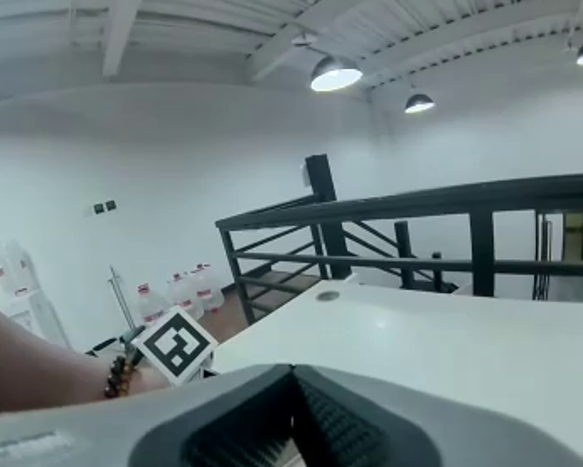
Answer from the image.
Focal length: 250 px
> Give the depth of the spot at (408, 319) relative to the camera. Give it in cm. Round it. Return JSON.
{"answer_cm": 50}
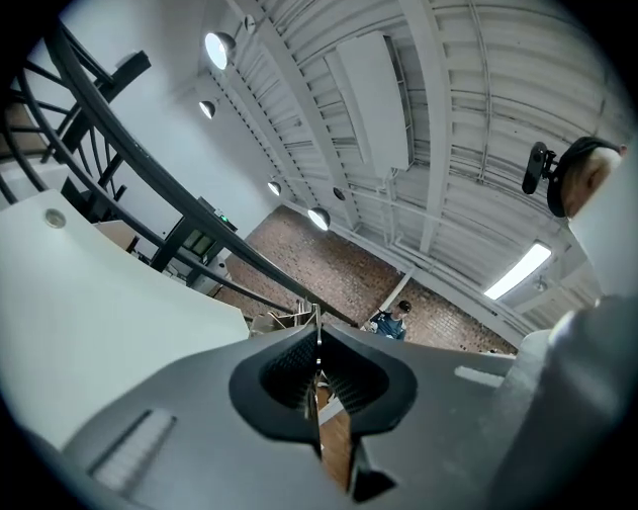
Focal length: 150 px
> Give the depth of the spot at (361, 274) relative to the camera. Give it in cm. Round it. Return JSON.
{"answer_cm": 341}
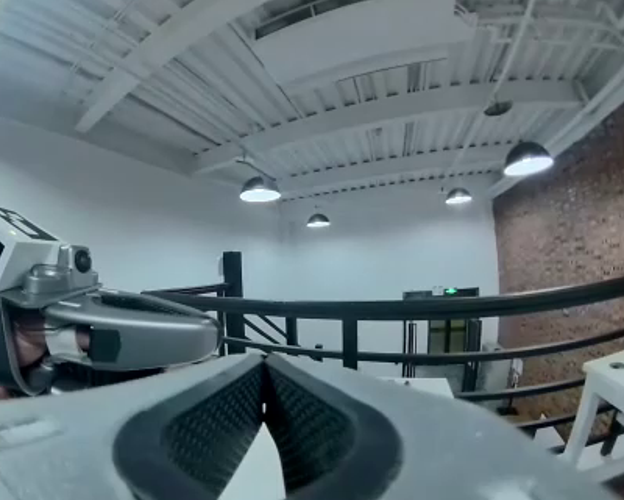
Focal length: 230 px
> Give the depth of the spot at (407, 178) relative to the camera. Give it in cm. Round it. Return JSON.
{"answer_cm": 591}
